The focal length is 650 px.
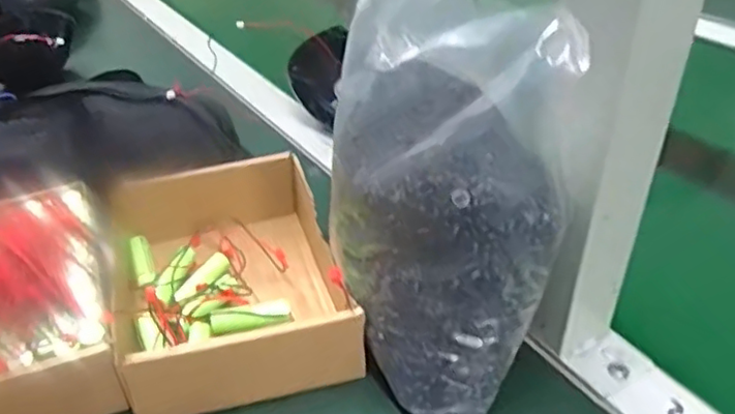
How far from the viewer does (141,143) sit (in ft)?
1.71

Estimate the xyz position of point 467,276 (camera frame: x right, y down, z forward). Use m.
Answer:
(0.044, 0.031, 0.316)

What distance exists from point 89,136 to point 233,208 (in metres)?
0.15

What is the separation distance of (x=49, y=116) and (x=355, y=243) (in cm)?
31.0

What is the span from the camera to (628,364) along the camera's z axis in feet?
1.30

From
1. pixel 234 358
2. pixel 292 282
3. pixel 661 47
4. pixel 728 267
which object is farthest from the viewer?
pixel 728 267

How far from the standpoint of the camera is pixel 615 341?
40.8cm

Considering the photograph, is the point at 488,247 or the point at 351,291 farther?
the point at 351,291

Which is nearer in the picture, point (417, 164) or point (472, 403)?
point (417, 164)

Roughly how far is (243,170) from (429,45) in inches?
7.27

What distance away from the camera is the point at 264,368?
0.35 meters

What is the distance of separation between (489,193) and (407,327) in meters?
0.09

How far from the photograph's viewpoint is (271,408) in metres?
0.37

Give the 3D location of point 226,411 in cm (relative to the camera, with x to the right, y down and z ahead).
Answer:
(-7.9, 11.2, 36.0)

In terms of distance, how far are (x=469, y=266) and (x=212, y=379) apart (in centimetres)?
14.6

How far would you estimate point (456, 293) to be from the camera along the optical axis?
32.1cm

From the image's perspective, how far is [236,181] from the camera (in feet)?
1.50

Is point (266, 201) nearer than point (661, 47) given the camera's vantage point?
No

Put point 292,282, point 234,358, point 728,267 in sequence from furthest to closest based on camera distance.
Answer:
1. point 728,267
2. point 292,282
3. point 234,358

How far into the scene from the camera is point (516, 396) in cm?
38.2

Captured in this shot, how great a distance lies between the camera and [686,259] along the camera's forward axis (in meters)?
0.52

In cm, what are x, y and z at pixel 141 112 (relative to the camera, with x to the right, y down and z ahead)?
(-18.6, -7.8, 51.2)

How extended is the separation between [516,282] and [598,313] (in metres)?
0.10
